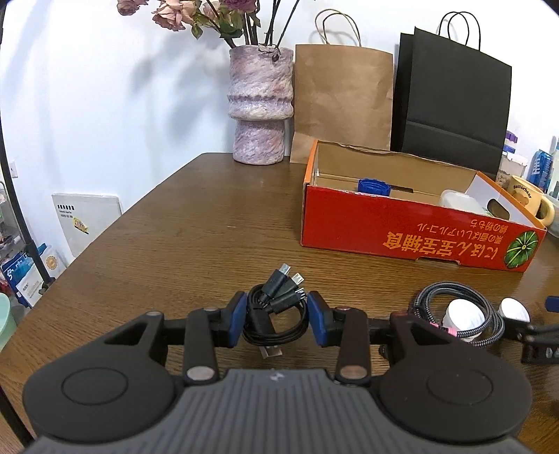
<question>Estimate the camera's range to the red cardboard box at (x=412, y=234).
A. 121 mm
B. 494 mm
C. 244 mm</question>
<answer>C. 244 mm</answer>
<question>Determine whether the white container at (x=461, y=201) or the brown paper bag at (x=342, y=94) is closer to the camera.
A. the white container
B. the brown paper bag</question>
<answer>A. the white container</answer>
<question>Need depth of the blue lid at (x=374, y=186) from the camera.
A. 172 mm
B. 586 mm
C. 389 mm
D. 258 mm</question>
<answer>C. 389 mm</answer>
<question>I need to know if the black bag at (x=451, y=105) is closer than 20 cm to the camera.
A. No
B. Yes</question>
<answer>A. No</answer>
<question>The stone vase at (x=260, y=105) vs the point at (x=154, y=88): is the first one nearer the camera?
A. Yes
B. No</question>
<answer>A. Yes</answer>
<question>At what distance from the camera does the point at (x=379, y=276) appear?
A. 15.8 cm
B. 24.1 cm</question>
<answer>B. 24.1 cm</answer>
